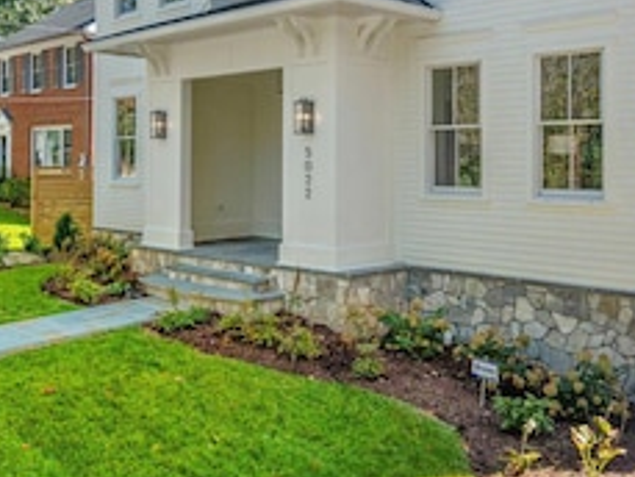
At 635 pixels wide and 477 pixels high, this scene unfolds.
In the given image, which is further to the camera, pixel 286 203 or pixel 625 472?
pixel 286 203

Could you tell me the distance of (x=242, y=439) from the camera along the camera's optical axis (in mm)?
6144

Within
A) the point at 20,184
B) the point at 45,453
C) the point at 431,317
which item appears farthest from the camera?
the point at 20,184

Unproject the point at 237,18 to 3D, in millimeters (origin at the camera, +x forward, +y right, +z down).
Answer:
(9351, -1021, -2786)

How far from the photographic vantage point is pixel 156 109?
11.6m

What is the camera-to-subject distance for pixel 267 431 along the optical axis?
6307 millimetres

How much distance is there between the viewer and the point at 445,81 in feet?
30.5

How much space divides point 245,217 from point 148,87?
9.38 feet

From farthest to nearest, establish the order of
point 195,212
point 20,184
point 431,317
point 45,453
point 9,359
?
point 20,184, point 195,212, point 431,317, point 9,359, point 45,453

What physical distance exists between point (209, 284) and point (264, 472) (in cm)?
479

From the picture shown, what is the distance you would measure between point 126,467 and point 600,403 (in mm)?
4324

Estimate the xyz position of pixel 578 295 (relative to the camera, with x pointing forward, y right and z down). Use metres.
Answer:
(8.25, 2.68, 0.54)

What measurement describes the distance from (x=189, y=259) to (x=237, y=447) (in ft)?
17.2

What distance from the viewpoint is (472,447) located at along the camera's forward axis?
6.60 meters

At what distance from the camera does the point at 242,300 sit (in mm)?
9592

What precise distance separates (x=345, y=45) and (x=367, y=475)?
204 inches

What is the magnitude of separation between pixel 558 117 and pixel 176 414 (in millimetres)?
4974

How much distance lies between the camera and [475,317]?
9083 millimetres

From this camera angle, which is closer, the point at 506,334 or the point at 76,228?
the point at 506,334

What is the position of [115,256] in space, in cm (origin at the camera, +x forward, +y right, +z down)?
(1189, -315, 23)

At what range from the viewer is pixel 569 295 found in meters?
8.31

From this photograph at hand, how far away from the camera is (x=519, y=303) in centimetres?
869

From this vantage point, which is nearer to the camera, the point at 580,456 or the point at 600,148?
the point at 580,456
